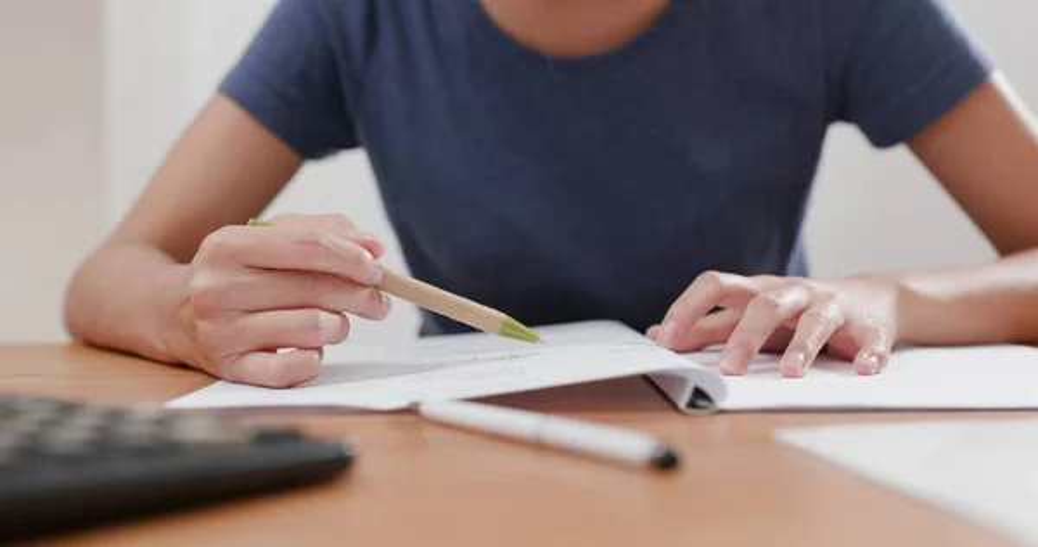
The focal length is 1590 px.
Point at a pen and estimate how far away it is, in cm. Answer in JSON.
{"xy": [447, 302], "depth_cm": 66.3}
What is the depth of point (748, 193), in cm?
94.3
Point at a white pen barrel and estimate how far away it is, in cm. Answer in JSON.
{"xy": [549, 431], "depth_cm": 54.9}
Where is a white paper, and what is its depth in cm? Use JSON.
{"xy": [469, 369], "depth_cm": 66.9}
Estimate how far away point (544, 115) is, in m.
0.937
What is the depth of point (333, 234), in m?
0.667
